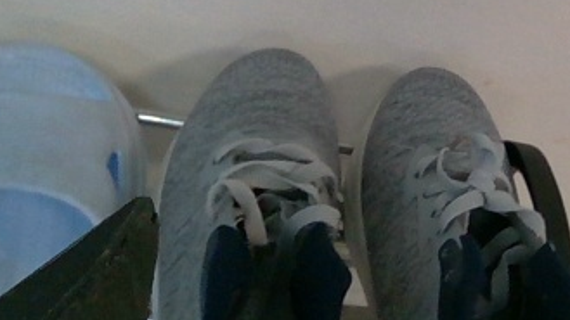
In the left-right direction, how far is the sneaker at (252,284) from the fingers, in cm?
5.7 left

Distance of the sneaker at (252,284) from the lens, in cm? Number only.
24.7

